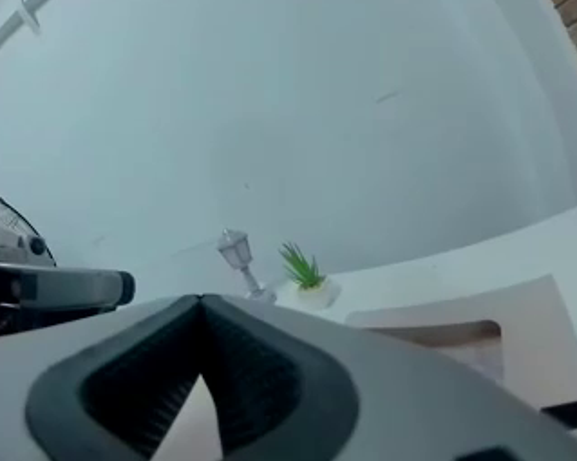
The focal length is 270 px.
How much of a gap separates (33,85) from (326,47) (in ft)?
3.622

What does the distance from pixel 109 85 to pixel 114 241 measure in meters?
0.535

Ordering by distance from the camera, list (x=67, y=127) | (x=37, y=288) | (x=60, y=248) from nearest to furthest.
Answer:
1. (x=37, y=288)
2. (x=67, y=127)
3. (x=60, y=248)

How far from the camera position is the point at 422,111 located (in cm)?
70.9

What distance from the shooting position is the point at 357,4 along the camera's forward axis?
630mm

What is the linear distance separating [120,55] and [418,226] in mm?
1060

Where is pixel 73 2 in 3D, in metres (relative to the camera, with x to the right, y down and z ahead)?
(-0.774, -0.829, 0.566)

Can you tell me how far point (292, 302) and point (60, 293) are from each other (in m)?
0.475

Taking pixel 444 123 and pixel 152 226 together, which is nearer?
pixel 444 123

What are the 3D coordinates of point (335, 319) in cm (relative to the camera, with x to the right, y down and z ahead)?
(7.9, 14.6, 47.7)

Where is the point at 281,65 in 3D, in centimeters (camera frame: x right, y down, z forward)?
(0.0, -44.7, 67.3)

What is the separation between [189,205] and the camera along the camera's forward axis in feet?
2.528

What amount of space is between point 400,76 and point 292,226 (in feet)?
1.685

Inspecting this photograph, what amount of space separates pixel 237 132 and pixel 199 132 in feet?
0.373

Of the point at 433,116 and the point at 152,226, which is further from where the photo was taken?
the point at 152,226

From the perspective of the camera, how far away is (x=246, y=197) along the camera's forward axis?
30.07 inches

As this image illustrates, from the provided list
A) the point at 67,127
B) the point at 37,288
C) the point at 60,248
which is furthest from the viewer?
the point at 60,248

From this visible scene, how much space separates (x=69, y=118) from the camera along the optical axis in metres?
0.691

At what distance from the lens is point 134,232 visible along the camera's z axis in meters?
0.795

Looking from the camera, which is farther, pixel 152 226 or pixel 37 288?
pixel 152 226

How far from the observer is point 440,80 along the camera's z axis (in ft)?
2.255

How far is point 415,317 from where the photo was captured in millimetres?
319

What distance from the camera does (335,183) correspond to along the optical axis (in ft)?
2.475
